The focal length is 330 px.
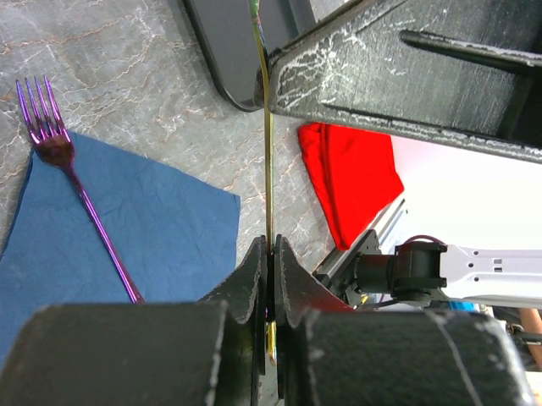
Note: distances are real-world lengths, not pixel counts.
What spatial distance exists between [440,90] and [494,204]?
2.393ft

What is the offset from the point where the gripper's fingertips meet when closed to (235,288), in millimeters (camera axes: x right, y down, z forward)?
(-9, 4, -60)

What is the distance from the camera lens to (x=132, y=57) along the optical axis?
287 millimetres

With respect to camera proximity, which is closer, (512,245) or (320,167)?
(320,167)

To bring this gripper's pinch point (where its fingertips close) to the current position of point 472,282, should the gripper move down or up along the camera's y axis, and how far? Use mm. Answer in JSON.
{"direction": "down", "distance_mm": 81}

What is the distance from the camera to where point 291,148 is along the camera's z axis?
0.458 metres

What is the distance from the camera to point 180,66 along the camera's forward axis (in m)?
0.326

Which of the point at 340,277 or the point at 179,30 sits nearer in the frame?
the point at 179,30

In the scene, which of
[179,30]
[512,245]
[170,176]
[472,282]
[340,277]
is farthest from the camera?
[512,245]

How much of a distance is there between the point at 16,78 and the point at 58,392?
0.267 meters

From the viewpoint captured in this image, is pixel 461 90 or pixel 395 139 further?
pixel 395 139

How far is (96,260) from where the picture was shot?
0.248 m

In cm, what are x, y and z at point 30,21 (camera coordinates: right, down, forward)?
(-17.2, -12.8, 23.1)

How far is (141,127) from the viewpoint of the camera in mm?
288

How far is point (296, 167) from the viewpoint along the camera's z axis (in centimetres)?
46.2

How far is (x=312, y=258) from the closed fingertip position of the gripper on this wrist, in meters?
0.333

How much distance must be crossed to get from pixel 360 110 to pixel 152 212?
239 mm

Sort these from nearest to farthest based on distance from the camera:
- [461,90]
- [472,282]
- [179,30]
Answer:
[461,90], [179,30], [472,282]

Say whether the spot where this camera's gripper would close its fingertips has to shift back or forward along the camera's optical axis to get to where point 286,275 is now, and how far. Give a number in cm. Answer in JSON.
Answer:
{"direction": "back", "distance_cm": 5.0}

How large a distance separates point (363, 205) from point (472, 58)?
48.7 cm

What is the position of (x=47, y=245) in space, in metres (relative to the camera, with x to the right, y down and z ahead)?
(-0.156, 0.028, 0.224)

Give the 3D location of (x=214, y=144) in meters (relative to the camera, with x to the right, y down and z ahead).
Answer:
(-0.064, -0.063, 0.351)

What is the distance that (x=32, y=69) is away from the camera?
22.9 centimetres

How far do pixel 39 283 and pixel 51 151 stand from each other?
3.57 inches

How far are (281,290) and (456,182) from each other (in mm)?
731

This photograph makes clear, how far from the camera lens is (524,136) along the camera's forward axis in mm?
93

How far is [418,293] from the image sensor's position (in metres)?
0.463
